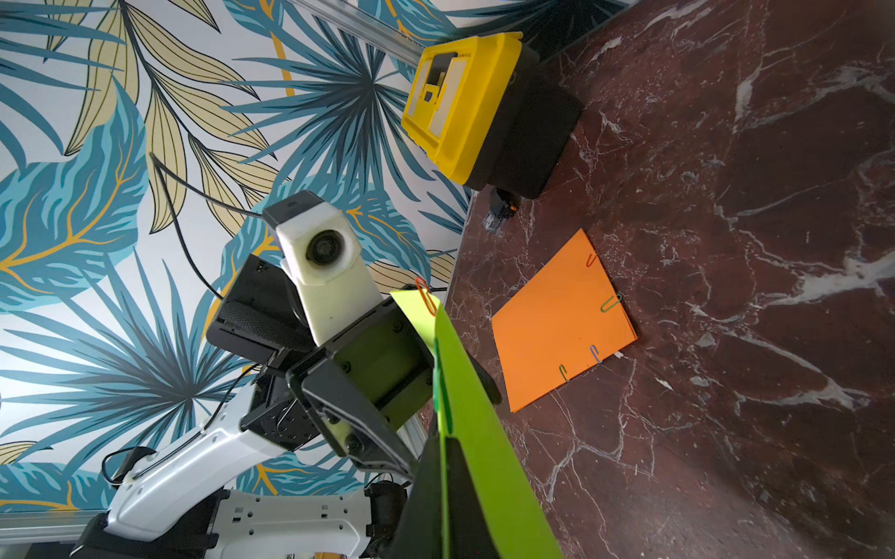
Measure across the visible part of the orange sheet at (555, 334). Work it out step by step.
Actual size ≈ 14.4 cm
Endpoints: (526, 284), (578, 374)
Size in pixels = √((578 - 526)² + (374 - 284)²) = 104 px
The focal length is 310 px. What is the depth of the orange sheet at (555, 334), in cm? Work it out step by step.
Distance = focal length · actual size / size in pixels = 310 · 14.4 / 104 = 42.9 cm
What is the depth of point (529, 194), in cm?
48.7
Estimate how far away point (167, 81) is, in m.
0.544
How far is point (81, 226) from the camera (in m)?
0.531
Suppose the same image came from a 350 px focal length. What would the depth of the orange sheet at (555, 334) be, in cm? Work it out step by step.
Distance = focal length · actual size / size in pixels = 350 · 14.4 / 104 = 48.5 cm
